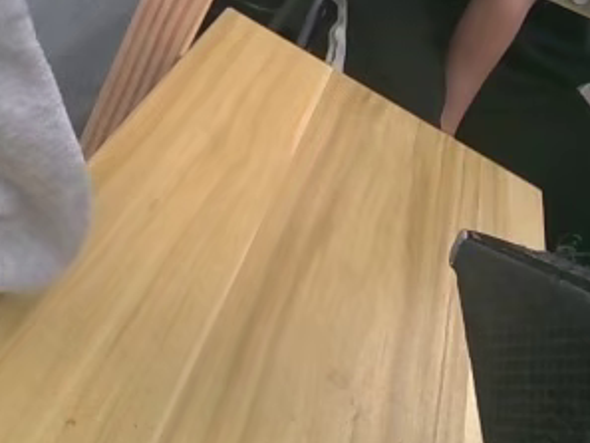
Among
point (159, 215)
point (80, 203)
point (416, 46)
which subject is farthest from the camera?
point (416, 46)

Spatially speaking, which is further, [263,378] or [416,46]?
[416,46]

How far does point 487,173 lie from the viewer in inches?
21.66

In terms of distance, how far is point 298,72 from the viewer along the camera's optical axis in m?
0.567

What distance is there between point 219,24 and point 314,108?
0.110m

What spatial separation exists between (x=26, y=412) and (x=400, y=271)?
0.223 metres

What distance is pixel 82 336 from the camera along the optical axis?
1.130 feet

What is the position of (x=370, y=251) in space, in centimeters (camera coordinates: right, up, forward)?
(4.0, -1.6, 45.4)

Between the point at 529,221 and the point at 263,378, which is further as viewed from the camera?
the point at 529,221

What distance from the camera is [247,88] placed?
0.531 metres

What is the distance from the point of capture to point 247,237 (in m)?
0.427

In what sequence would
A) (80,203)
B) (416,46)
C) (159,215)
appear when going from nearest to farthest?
(80,203)
(159,215)
(416,46)

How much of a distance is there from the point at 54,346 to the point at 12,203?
81 mm

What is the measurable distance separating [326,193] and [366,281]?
66mm

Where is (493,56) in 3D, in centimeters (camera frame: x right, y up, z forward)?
(23.9, 20.4, 100.3)

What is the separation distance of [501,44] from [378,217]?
0.593m

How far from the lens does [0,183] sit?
0.271 meters

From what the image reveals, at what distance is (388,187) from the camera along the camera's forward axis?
19.74 inches

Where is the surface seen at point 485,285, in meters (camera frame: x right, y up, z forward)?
(0.024, -0.008, 0.107)

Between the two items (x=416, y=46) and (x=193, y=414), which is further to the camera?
(x=416, y=46)

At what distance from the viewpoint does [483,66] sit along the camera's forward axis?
100.4 centimetres

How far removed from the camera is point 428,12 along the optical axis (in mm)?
1035
